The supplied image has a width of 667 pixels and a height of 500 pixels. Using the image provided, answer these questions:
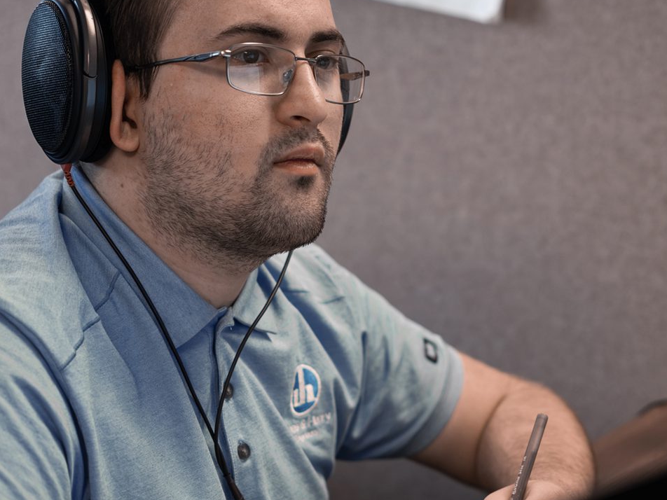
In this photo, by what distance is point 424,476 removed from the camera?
1.50m

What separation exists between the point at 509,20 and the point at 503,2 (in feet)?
0.08

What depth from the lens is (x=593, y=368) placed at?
4.58ft

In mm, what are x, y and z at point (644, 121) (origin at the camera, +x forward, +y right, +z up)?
(1331, 378, 157)

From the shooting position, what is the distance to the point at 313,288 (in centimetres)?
110

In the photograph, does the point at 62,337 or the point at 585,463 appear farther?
the point at 585,463

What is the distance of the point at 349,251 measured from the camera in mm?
1544

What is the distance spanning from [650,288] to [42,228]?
0.77 metres

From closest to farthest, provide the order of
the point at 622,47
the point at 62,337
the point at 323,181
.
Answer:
the point at 62,337, the point at 323,181, the point at 622,47

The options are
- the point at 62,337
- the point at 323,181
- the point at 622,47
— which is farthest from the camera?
the point at 622,47

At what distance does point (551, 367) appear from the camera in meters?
1.42

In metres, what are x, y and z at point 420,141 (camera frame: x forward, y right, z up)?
(1.47, 0.12, 0.14)

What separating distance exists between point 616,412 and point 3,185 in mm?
977

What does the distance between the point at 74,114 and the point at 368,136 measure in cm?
66

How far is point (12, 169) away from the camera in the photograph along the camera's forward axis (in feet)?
5.69

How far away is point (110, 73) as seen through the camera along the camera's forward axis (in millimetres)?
922

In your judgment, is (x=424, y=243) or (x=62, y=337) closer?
(x=62, y=337)

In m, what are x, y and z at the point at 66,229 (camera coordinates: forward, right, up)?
(0.91, -0.21, 0.02)

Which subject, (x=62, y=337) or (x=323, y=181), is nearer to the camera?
(x=62, y=337)

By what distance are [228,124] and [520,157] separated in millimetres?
563

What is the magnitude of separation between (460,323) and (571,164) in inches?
10.3

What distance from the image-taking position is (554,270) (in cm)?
140

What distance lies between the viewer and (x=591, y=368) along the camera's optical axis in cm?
140
